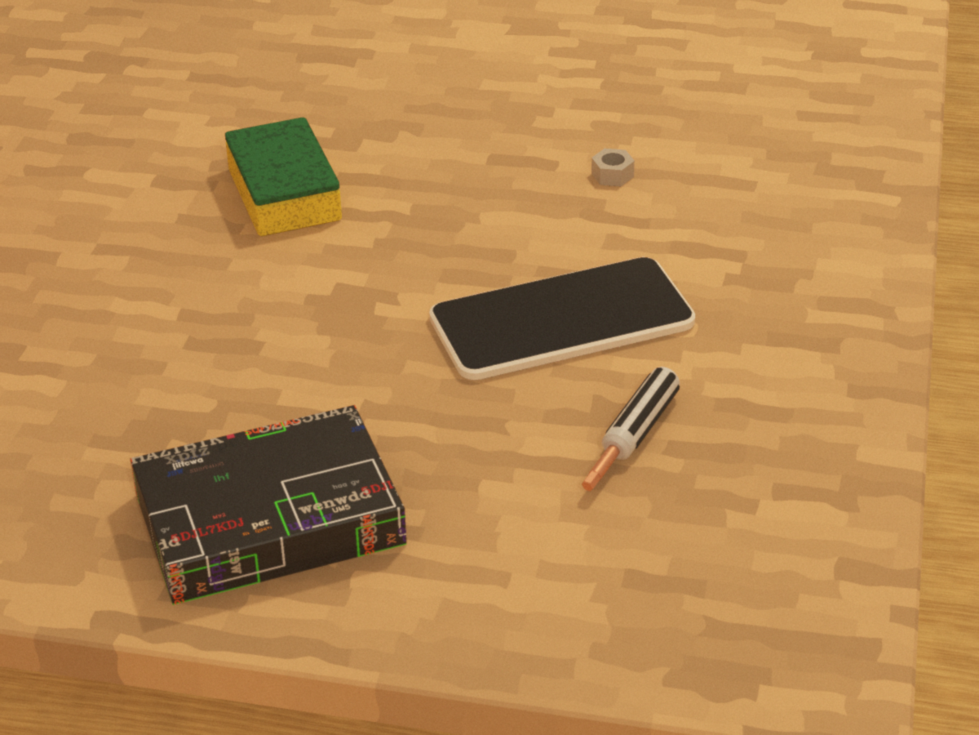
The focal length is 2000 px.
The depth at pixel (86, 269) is 131 centimetres.
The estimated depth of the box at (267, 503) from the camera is 109 centimetres.
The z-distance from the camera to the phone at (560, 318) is 125 centimetres.
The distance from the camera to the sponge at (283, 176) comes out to 133 centimetres.
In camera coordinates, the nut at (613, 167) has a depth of 137 centimetres.
